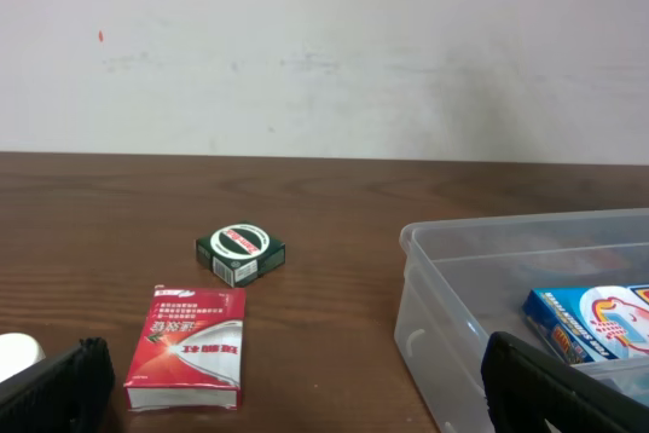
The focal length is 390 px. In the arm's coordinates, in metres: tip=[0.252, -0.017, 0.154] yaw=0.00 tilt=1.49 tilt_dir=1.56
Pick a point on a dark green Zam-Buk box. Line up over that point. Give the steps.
Dark green Zam-Buk box: at (238, 252)
Where the gripper would land: below the image
Offset right in the image: about -0.037 m
Offset up in the image: about 0.230 m
Image right, in the arm's axes = (cos(yaw), sin(yaw)) = (cos(0.00), sin(0.00)) = (1.000, 0.000)
Image up, in the arm's axes = (-sin(yaw), cos(yaw)) = (0.000, 1.000)
Move = offset right * image right + offset up * image up = -0.037 * (1.000, 0.000) + 0.230 * (0.000, 1.000) = (-0.037, 0.230) m
Goal = tip + move = (0.252, -0.017) + (-0.037, 0.230) = (0.215, 0.213) m
Length of the move = sqrt((-0.037)^2 + 0.230^2) = 0.233 m
Lined up to begin with (within 0.02 m)? 0.233 >= 0.02, so no
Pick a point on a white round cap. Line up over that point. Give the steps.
White round cap: at (10, 352)
Where the gripper would land: below the image
Offset right in the image: about -0.114 m
Offset up in the image: about 0.047 m
Image right, in the arm's axes = (cos(yaw), sin(yaw)) = (cos(0.00), sin(0.00)) = (1.000, 0.000)
Image up, in the arm's axes = (-sin(yaw), cos(yaw)) = (0.000, 1.000)
Move = offset right * image right + offset up * image up = -0.114 * (1.000, 0.000) + 0.047 * (0.000, 1.000) = (-0.114, 0.047) m
Goal = tip + move = (0.252, -0.017) + (-0.114, 0.047) = (0.138, 0.030) m
Length of the move = sqrt((-0.114)^2 + 0.047^2) = 0.123 m
Lined up to begin with (within 0.02 m)? 0.123 >= 0.02, so no
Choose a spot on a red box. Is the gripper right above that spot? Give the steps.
Red box: at (184, 370)
Where the gripper would land: below the image
Offset right in the image: about -0.057 m
Offset up in the image: about 0.098 m
Image right, in the arm's axes = (cos(yaw), sin(yaw)) = (cos(0.00), sin(0.00)) = (1.000, 0.000)
Image up, in the arm's axes = (-sin(yaw), cos(yaw)) = (0.000, 1.000)
Move = offset right * image right + offset up * image up = -0.057 * (1.000, 0.000) + 0.098 * (0.000, 1.000) = (-0.057, 0.098) m
Goal = tip + move = (0.252, -0.017) + (-0.057, 0.098) = (0.195, 0.081) m
Length of the move = sqrt((-0.057)^2 + 0.098^2) = 0.113 m
Lined up (within 0.02 m)? 0.113 >= 0.02, so no
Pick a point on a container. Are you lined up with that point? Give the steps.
Container: at (480, 259)
Where the gripper would land: below the image
Offset right in the image: about 0.159 m
Offset up in the image: about 0.185 m
Image right, in the arm's axes = (cos(yaw), sin(yaw)) = (cos(0.00), sin(0.00)) = (1.000, 0.000)
Image up, in the arm's axes = (-sin(yaw), cos(yaw)) = (0.000, 1.000)
Move = offset right * image right + offset up * image up = 0.159 * (1.000, 0.000) + 0.185 * (0.000, 1.000) = (0.159, 0.185) m
Goal = tip + move = (0.252, -0.017) + (0.159, 0.185) = (0.411, 0.168) m
Length of the move = sqrt(0.159^2 + 0.185^2) = 0.244 m
Lined up (within 0.02 m)? 0.244 >= 0.02, so no
